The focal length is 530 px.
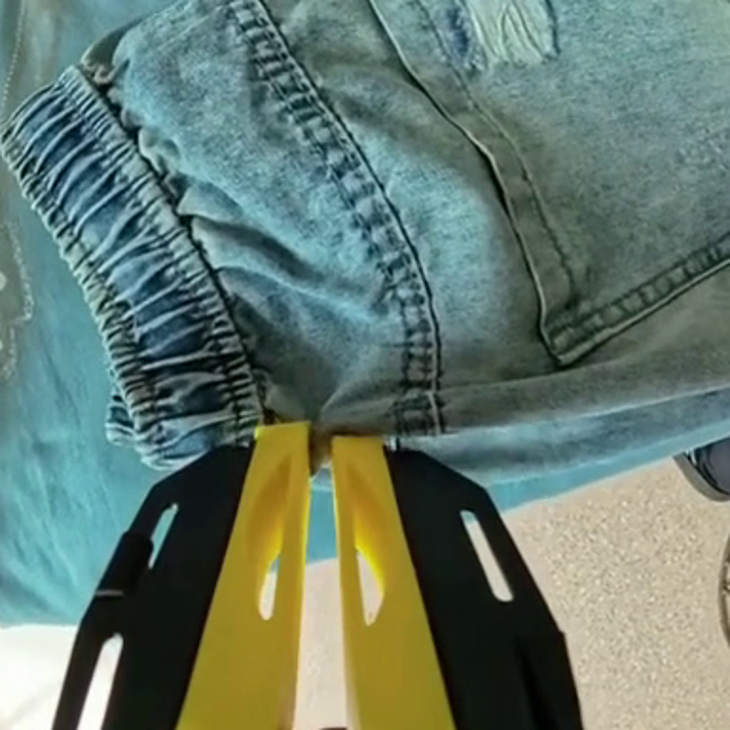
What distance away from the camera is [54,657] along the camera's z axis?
91.3cm

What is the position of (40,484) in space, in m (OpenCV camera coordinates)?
(-0.191, 0.065, 0.270)

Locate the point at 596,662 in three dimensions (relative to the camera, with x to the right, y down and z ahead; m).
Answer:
(0.460, 0.547, 0.864)

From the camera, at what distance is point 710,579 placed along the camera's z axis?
0.867 m

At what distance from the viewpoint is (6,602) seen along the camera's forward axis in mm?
268

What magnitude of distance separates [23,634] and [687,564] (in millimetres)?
1406

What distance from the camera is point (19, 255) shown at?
285 millimetres

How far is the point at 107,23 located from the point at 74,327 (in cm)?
19.8

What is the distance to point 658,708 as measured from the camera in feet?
2.762

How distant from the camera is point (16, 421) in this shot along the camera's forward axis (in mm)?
274

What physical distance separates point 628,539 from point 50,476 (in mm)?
951

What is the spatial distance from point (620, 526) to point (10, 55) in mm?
1067

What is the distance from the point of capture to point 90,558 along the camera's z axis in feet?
0.881

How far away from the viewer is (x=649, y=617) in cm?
86.8

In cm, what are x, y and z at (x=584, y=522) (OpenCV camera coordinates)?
(40.6, 27.2, 89.8)

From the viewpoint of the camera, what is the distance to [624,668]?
0.858 metres

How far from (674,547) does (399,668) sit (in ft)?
3.417
